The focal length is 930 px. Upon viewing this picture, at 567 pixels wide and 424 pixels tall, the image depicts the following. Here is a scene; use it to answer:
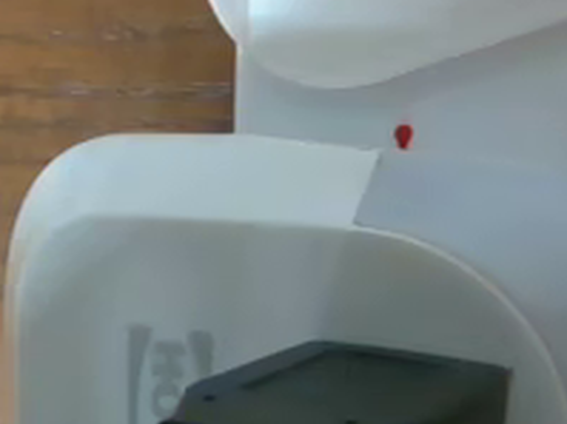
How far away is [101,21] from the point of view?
0.492 ft

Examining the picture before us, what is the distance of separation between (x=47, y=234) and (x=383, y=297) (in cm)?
3.5

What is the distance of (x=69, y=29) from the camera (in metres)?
0.152

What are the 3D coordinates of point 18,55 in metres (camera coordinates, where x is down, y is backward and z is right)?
(-0.027, -0.155, -0.045)

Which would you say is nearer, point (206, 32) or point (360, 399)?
point (360, 399)

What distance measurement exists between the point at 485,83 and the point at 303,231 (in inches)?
1.39

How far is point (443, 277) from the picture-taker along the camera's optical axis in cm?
7.3

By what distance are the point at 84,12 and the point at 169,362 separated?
0.086 meters

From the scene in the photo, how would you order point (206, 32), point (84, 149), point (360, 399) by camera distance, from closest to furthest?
point (360, 399)
point (84, 149)
point (206, 32)

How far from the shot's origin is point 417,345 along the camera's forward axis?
2.89 inches

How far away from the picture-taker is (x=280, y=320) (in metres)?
0.078

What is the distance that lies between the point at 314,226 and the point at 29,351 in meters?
0.034

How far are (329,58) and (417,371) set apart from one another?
1.96 inches

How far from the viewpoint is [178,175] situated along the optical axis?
0.085 m

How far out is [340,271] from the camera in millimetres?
76

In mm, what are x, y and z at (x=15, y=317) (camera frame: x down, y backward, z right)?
(11, -93, -28)

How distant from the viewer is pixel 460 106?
0.343 ft

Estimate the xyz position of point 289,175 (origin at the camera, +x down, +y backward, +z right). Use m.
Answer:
(-0.003, -0.082, 0.000)

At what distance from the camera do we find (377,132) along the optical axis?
108 mm

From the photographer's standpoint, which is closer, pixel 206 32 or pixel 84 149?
pixel 84 149

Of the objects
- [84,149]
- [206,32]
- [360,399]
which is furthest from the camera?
[206,32]

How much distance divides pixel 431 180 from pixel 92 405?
1.49 inches
